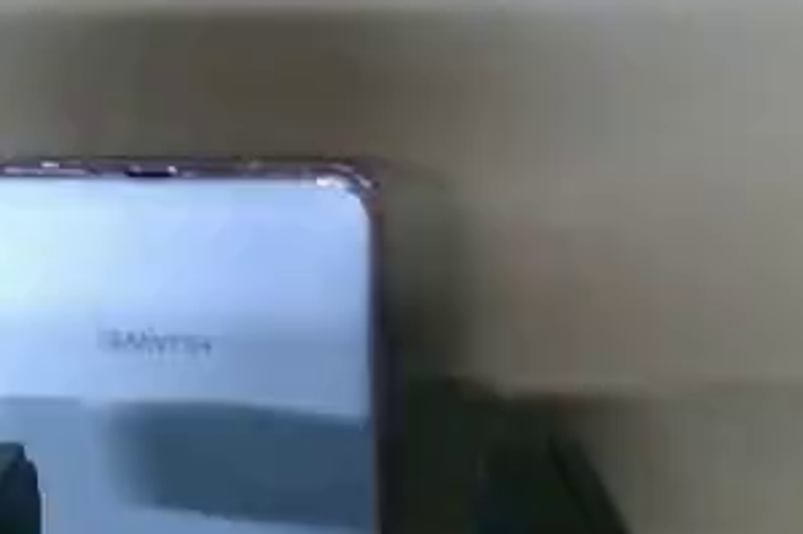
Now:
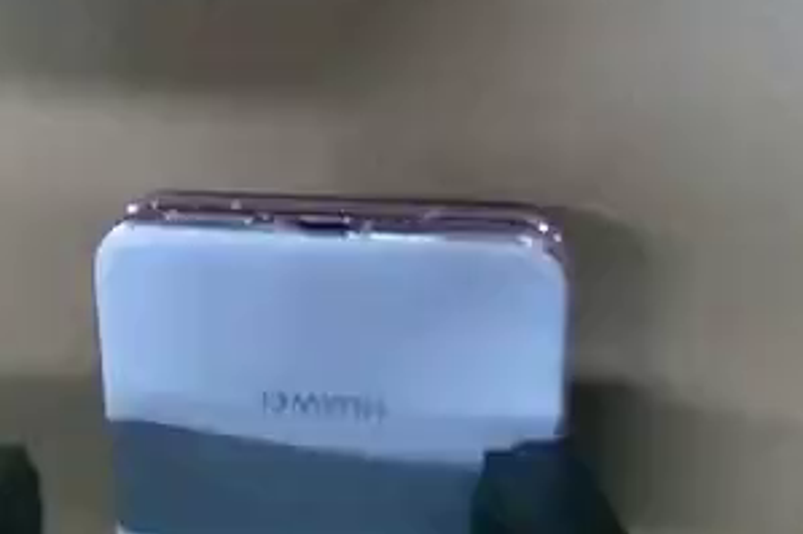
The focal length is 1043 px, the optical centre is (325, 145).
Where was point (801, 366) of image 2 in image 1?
[513, 266]
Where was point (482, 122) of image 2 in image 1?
[186, 61]
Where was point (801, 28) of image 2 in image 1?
out of view
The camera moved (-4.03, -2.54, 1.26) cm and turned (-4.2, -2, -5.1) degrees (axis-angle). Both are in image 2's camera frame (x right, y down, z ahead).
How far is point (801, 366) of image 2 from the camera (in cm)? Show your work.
Same point in image 1: (513, 266)
Lens distortion: small
Corrected for the turn = (513, 266) rotated by (4.2, 2, 5.1) degrees = (541, 207)
Shift in x = 541 − 801 = -260 px
Pixels from centre = 541 − 325 = 216 px
Depth = (focal length × move right − pixels from centre × move ahead) / shift = (1043 × (-4.03) − 216 × 1.26) / (-260) = (-4203.29 − 272.16) / (-260) = -4475.45 / (-260) = 17.2 cm
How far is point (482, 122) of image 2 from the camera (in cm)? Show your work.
Same point in image 1: (186, 61)
Lens distortion: small
Corrected for the turn = (186, 61) rotated by (4.2, 2, 5.1) degrees = (233, -26)
Shift in x = 233 − 482 = -249 px
Pixels from centre = 233 − 325 = -92 px
Depth = (focal length × move right − pixels from centre × move ahead) / shift = (1043 × (-4.03) − (-92) × 1.26) / (-249) = (-4203.29 − (-115.92)) / (-249) = -4087.37 / (-249) = 16.4 cm
